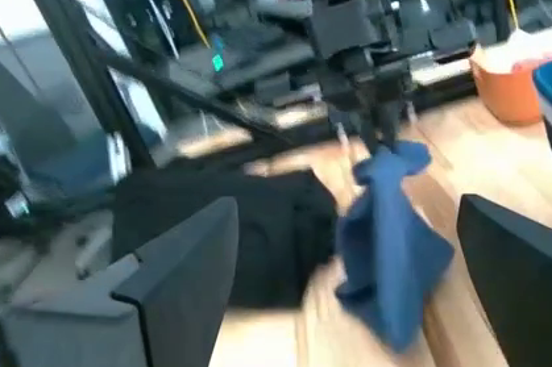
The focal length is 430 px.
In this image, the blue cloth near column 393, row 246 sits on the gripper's right.
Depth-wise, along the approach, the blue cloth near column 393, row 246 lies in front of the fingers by 16 cm.
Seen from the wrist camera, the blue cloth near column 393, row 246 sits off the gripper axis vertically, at 12 cm down.
